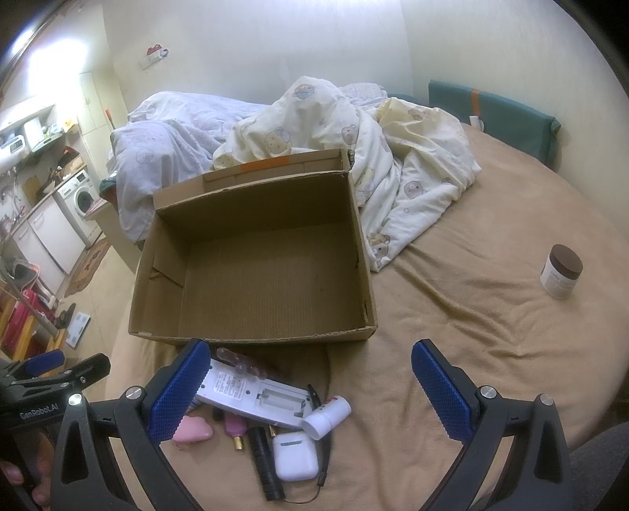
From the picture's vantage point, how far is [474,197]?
432 mm

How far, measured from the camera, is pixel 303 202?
1.021 ft

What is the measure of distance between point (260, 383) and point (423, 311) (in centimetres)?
21.8

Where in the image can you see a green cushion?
[491,110]

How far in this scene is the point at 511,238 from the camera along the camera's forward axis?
0.331 meters

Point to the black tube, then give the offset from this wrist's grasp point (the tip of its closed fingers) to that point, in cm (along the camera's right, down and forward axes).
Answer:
(267, 460), offset (-4.7, 15.1, 5.7)

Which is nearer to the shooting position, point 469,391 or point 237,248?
point 469,391

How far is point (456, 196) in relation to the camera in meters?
0.413

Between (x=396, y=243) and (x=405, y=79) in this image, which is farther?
(x=405, y=79)

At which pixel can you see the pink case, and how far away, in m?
(195, 430), 0.206 m

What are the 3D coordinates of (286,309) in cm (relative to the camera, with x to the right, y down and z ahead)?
(-3.5, 4.8, 31.5)

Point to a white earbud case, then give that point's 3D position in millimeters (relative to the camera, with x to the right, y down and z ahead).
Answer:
[295,454], at (-17, 173, 184)

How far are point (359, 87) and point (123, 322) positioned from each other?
1.695 m

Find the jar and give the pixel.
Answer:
(561,271)

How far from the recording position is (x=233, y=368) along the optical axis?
22.3cm

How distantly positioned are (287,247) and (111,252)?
2109mm

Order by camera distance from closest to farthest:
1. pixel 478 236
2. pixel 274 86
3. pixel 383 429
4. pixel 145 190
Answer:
1. pixel 383 429
2. pixel 478 236
3. pixel 145 190
4. pixel 274 86

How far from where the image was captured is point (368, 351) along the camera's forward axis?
0.881ft

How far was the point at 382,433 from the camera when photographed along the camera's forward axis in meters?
0.195

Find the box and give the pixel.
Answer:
[251,337]

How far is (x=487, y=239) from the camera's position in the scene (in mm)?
342

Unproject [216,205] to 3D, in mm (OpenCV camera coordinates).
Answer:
(-131, -92, 301)

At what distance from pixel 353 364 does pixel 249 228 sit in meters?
0.245
